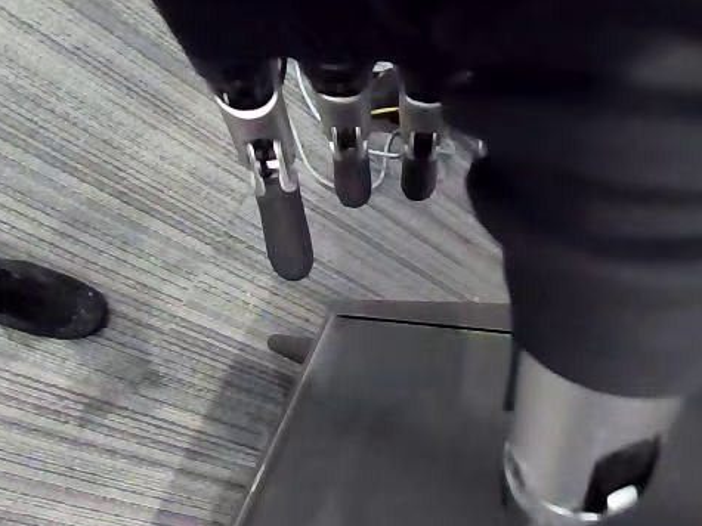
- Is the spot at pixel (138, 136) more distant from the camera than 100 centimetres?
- no
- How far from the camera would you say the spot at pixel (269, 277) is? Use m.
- Maybe 0.635 metres.
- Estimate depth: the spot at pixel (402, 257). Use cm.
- Its depth is about 72.8 centimetres.
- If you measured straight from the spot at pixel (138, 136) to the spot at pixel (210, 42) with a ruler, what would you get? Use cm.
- Estimated: 56.6 centimetres.
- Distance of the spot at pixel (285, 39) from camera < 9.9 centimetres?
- yes
